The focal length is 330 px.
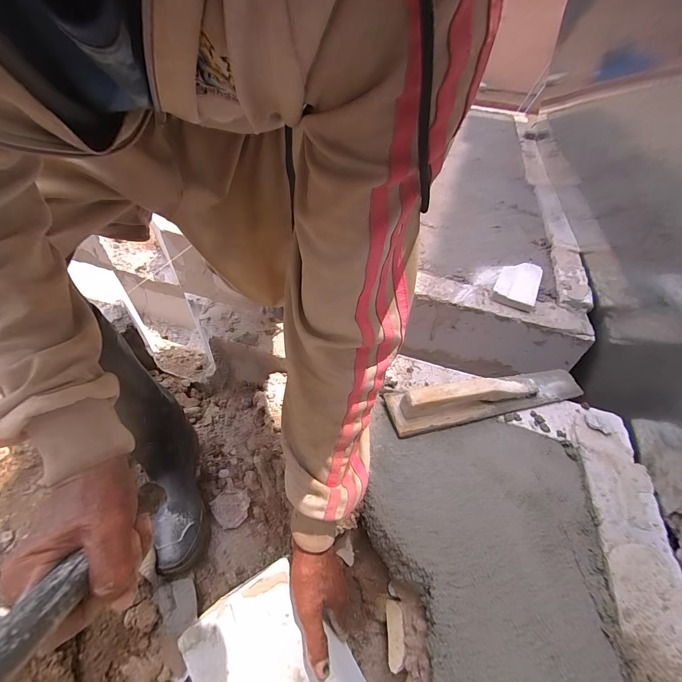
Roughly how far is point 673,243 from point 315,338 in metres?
0.69

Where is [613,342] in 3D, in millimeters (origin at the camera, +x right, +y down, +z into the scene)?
(642, 3, 768)

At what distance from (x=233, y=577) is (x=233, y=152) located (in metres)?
0.68

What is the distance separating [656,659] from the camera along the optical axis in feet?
1.23

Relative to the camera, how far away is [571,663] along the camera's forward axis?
367 mm

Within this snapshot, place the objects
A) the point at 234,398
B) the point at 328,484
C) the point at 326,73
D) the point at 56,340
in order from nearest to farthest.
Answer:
1. the point at 326,73
2. the point at 56,340
3. the point at 328,484
4. the point at 234,398

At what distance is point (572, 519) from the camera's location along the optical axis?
473 mm

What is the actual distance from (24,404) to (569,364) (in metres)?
1.02

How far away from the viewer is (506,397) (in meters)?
0.57

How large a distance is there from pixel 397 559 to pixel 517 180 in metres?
1.58

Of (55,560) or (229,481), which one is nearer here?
(55,560)

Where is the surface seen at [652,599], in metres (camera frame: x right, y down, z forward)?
(0.394, 0.327, 0.412)

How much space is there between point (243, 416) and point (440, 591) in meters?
0.48

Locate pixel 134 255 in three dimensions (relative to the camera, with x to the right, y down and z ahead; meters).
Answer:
(-0.739, -0.307, 1.166)

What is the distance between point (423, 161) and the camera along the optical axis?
0.19 metres

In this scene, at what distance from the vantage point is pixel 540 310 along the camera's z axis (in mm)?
799

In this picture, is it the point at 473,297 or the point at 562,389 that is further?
the point at 473,297

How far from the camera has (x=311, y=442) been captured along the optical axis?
1.096ft

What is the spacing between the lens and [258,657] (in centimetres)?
37.1

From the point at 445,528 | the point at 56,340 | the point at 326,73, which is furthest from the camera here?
the point at 445,528

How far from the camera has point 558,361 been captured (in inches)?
32.67

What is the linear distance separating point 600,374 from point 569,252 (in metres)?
0.37

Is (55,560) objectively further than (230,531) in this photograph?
No
